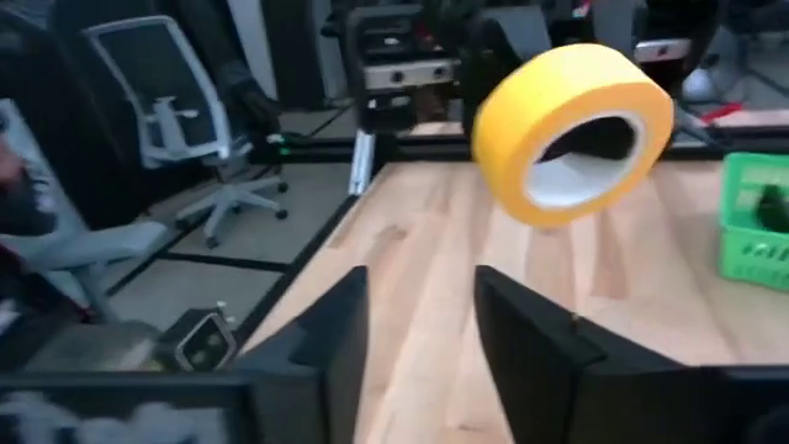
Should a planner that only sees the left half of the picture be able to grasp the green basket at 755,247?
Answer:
no
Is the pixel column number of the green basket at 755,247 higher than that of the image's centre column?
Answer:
yes
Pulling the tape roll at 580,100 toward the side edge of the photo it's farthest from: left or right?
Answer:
left
